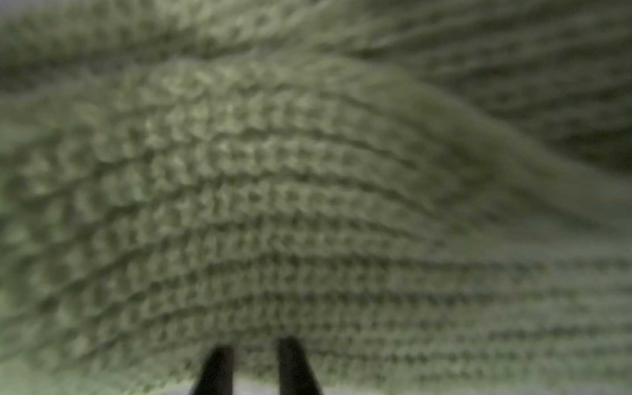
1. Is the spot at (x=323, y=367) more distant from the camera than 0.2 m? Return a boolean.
False
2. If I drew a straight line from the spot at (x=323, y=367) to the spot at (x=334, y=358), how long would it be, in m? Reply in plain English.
The actual distance between the spot at (x=323, y=367) and the spot at (x=334, y=358) is close to 0.004 m.
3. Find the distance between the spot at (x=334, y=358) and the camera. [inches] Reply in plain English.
The range from the camera to the spot at (x=334, y=358) is 3.6 in.
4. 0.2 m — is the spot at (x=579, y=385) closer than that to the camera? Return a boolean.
True
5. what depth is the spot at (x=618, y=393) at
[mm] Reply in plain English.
Relative to the camera, the spot at (x=618, y=393) sits at a depth of 121 mm.
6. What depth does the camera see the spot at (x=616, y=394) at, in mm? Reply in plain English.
The distance between the lens and the spot at (x=616, y=394) is 122 mm.
